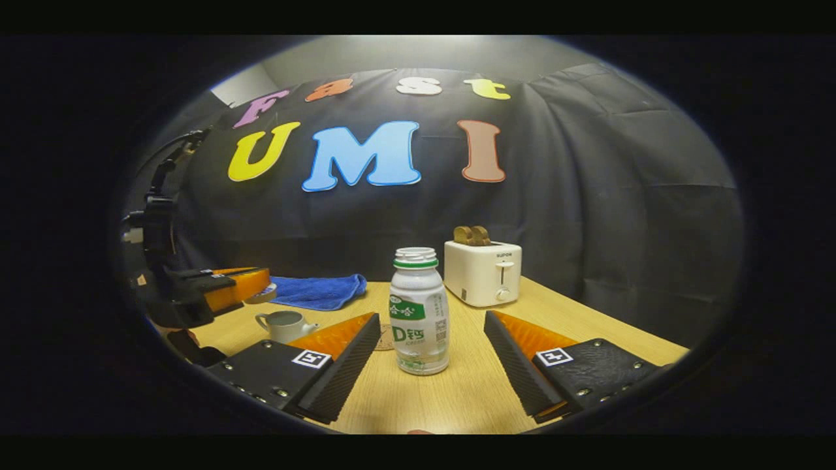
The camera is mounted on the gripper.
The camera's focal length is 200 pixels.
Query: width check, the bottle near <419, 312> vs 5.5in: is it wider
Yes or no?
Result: No.
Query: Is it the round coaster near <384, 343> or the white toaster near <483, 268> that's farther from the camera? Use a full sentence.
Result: Depth comparison of the round coaster near <384, 343> and the white toaster near <483, 268>: the farther is the white toaster.
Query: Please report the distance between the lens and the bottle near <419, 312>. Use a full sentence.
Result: The depth of the bottle near <419, 312> is 7in.
